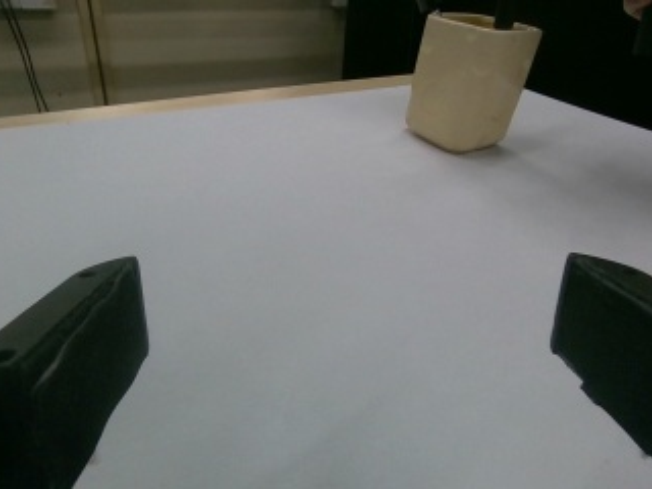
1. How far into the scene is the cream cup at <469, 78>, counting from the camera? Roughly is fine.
0.38 m.
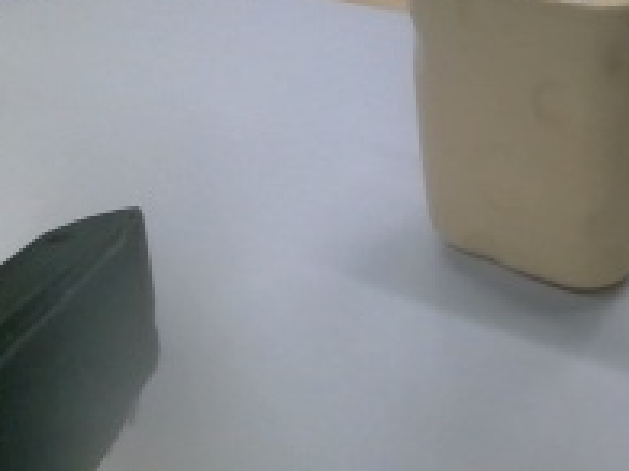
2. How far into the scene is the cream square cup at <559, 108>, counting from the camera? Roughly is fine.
0.19 m.
